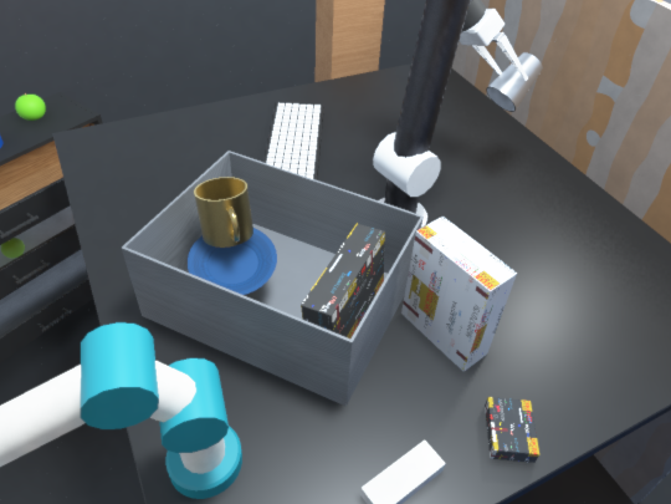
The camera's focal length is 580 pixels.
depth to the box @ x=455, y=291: 901 millimetres
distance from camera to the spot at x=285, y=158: 1360 millimetres
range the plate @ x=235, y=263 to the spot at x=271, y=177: 185 millimetres
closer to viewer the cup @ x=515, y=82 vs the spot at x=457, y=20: the spot at x=457, y=20
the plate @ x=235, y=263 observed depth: 1032 millimetres
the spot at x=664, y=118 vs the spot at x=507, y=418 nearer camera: the spot at x=507, y=418
